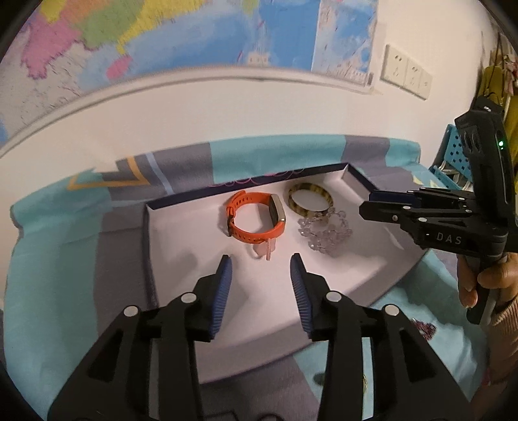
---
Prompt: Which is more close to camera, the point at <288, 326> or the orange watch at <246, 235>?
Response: the point at <288, 326>

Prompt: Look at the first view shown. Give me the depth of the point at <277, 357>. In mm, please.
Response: ~110 mm

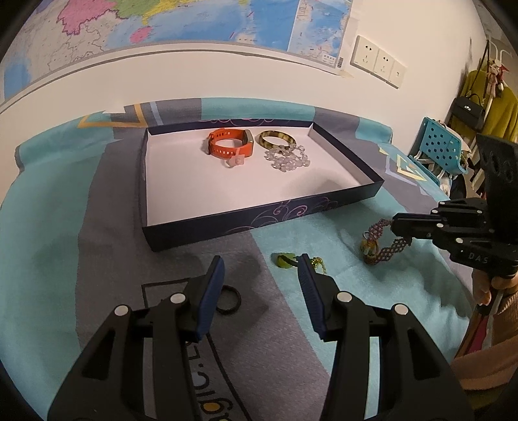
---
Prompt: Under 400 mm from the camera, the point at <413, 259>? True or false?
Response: true

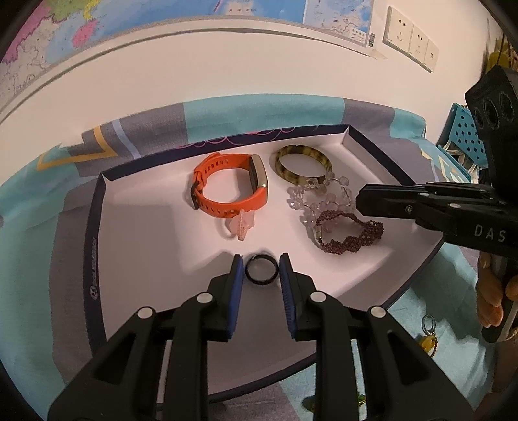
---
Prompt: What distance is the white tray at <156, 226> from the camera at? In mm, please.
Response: ~143 mm

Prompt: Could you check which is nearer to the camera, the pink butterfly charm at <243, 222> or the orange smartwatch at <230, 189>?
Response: the pink butterfly charm

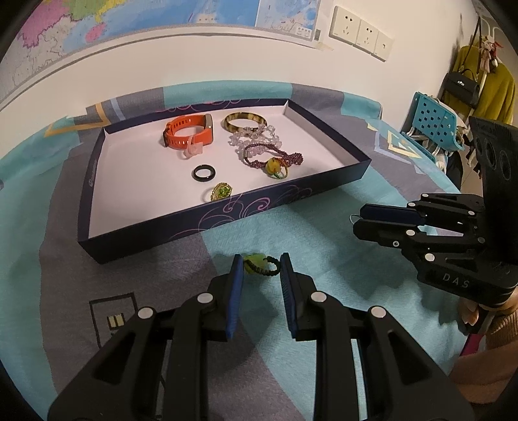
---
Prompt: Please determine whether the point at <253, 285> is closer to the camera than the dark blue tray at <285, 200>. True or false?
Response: true

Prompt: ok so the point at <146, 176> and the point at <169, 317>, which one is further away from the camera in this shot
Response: the point at <146, 176>

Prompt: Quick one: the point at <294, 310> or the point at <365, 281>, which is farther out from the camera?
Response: the point at <365, 281>

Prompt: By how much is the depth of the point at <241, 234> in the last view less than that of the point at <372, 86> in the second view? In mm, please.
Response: 269 mm

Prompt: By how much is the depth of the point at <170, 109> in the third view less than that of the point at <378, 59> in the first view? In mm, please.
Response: 53 mm

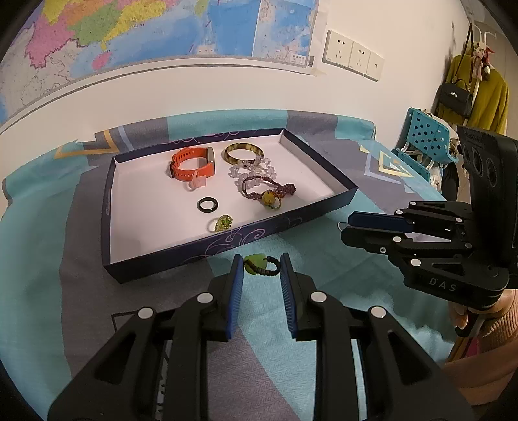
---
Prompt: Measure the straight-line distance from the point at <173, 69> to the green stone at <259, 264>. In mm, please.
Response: ~339 mm

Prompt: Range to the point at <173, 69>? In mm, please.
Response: ~256 mm

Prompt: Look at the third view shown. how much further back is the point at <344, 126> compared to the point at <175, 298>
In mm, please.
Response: ~121 mm

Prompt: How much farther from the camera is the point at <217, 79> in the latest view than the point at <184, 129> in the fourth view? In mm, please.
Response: 61 mm

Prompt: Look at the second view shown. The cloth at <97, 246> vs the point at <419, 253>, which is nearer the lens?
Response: the cloth at <97, 246>

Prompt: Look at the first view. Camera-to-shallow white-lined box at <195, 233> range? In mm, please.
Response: ~207 mm

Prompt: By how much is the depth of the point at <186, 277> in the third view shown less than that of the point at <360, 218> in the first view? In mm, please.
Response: 126 mm

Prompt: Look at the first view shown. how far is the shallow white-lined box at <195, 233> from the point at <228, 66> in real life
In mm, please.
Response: ~217 mm

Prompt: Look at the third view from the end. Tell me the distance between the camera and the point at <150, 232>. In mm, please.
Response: ~139 mm

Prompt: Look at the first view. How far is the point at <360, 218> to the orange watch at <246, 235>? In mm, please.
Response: ~159 mm

